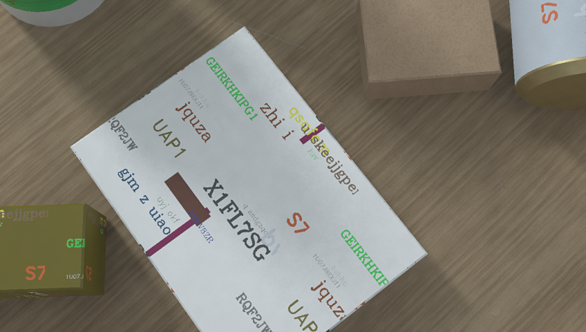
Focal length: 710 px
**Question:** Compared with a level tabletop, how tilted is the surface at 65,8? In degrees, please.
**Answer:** 89°

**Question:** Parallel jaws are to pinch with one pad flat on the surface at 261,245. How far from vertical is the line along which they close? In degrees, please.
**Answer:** 0°

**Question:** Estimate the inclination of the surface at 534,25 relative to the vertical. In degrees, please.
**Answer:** 31°

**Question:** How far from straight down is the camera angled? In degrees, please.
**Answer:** 14°

